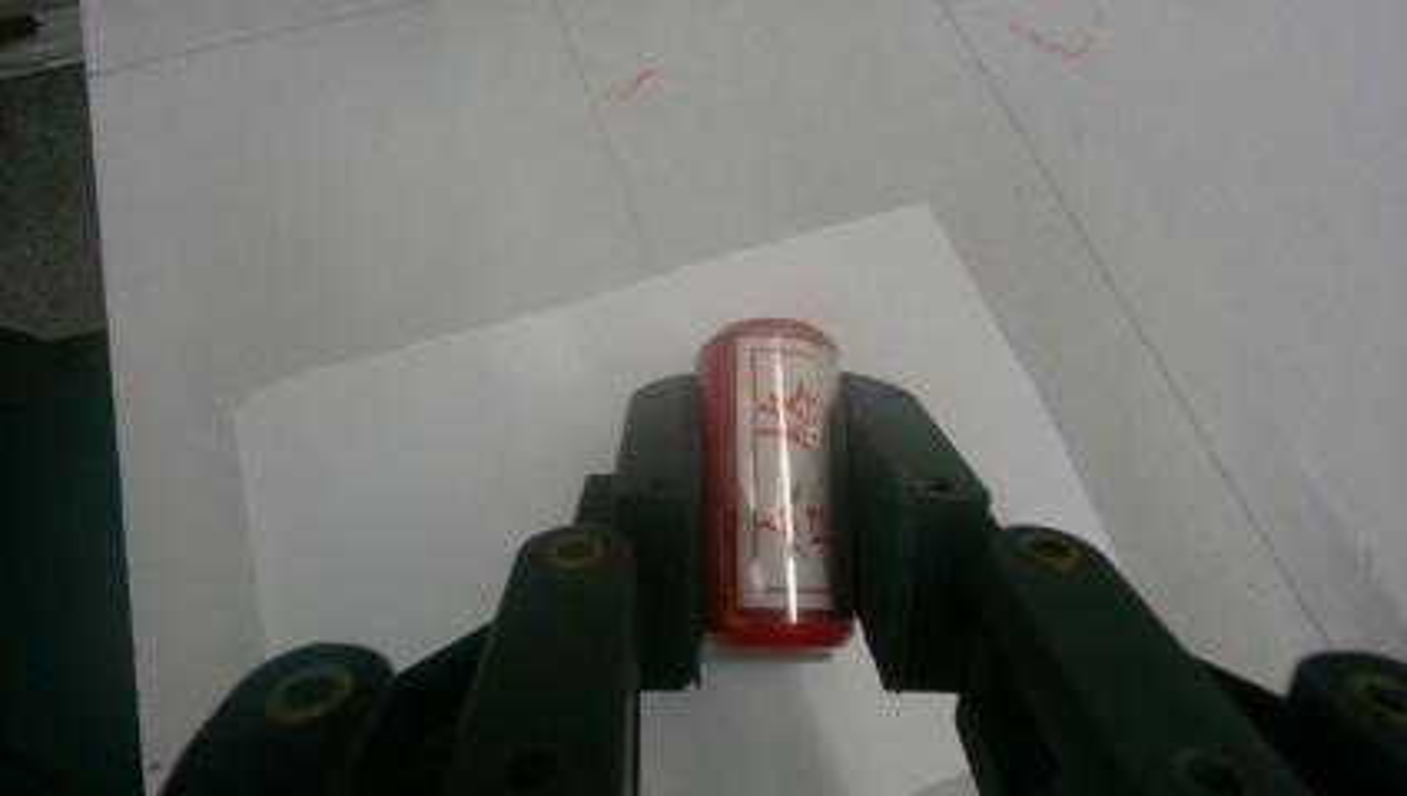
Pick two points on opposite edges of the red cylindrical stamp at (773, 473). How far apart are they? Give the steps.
True size ≈ 4.5 cm
Endpoints: (769, 319), (778, 647)
Apparent size = √((778 - 769)² + (647 - 319)²) = 328 px
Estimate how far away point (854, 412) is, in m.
0.094
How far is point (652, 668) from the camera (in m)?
0.078
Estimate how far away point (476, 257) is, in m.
0.149
